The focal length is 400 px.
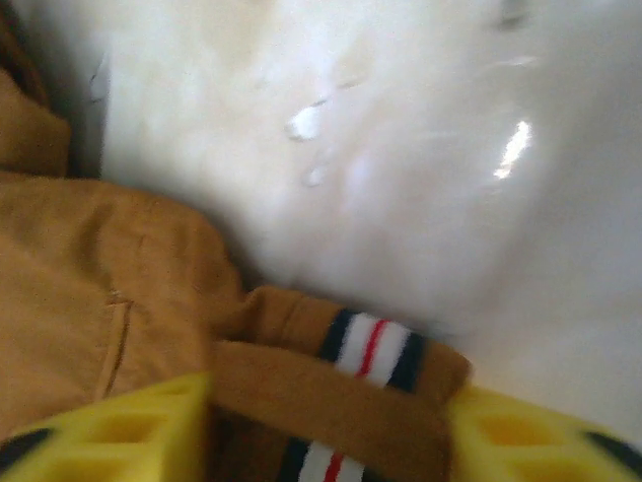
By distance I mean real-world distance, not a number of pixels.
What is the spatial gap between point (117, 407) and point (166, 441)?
17 mm

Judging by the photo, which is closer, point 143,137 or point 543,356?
point 543,356

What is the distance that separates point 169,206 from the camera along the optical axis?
104 millimetres

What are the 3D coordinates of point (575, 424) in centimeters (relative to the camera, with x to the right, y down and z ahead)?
(4.3, 3.1, 6.7)

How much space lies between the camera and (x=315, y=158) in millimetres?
91

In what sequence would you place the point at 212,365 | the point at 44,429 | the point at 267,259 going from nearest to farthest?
the point at 44,429, the point at 212,365, the point at 267,259

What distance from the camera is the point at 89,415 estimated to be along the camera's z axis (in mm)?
68

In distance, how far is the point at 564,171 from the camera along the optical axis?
0.223 ft

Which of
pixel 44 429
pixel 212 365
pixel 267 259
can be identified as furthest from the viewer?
pixel 267 259

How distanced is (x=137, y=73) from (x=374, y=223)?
7.8 cm

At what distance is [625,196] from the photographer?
6.5 cm

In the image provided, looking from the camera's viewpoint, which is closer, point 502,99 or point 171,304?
point 502,99

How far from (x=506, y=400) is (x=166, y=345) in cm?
7.5

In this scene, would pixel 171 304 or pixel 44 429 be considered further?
pixel 171 304

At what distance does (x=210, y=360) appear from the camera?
0.284 feet

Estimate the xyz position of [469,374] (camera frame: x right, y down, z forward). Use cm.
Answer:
(3.0, 2.7, 8.2)

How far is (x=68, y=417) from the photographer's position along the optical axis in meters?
0.067

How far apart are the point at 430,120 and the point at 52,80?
124 millimetres

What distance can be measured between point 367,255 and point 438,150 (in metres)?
0.028

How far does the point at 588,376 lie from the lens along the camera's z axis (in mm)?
77

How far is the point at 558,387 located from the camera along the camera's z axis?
0.081 metres

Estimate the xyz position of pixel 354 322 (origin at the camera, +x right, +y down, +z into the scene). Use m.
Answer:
(0.007, 0.017, 0.083)

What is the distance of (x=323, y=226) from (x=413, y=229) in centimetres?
2.2
